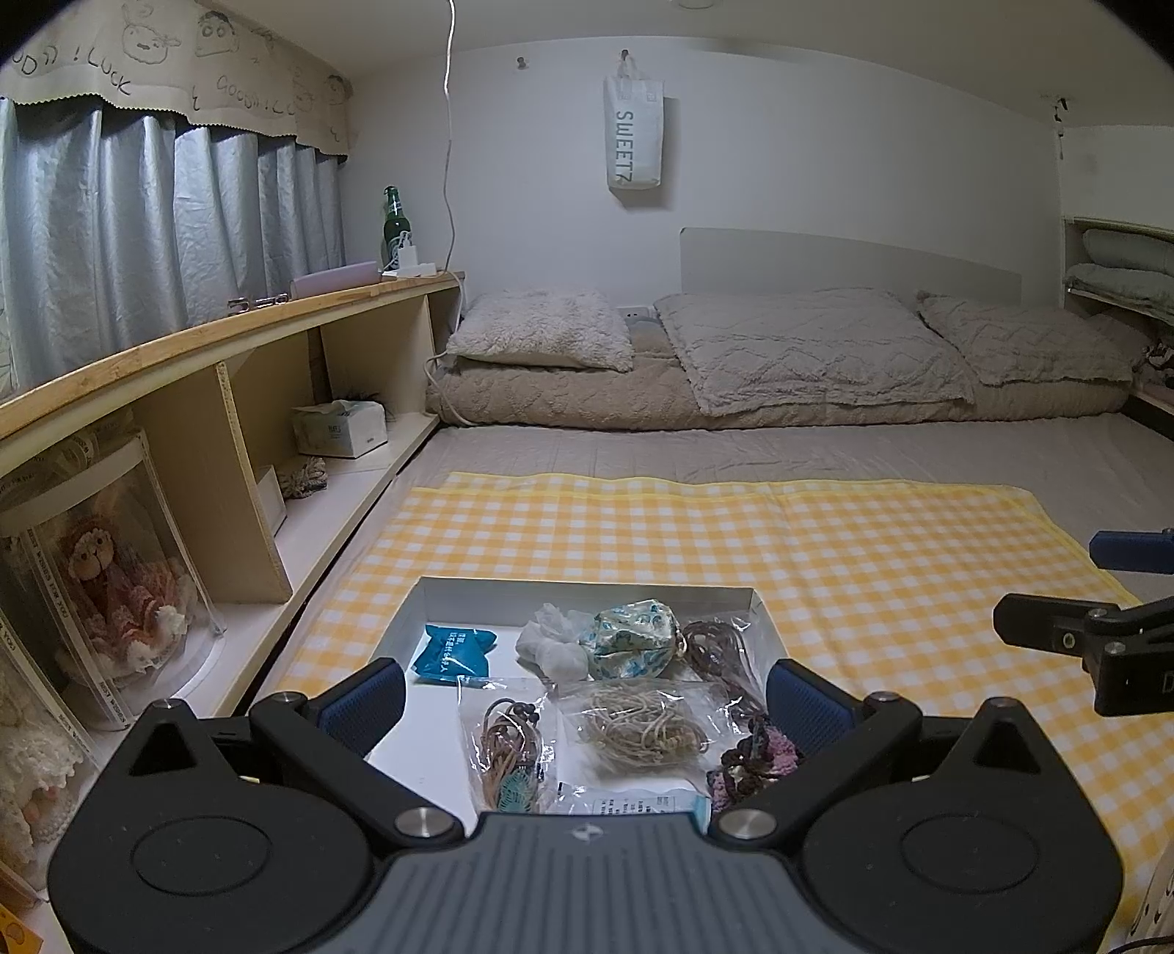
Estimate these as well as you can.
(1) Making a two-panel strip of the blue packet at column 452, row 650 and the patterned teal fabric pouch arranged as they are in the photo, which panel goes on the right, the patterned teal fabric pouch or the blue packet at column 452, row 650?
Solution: The patterned teal fabric pouch
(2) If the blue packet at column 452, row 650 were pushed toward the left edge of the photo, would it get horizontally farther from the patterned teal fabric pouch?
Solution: Yes
